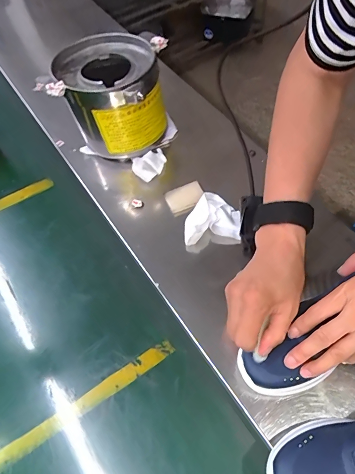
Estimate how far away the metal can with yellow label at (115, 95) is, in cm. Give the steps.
Edge pixels: (88, 36), (147, 151)
Actual size ≈ 19.8 cm
Size in pixels = √((147 − 88)² + (151 − 36)²) = 129 px
Focal length ≈ 320 px
Depth = focal length × actual size ÷ size in pixels = 320 × 19.8 ÷ 129 = 49.1 cm
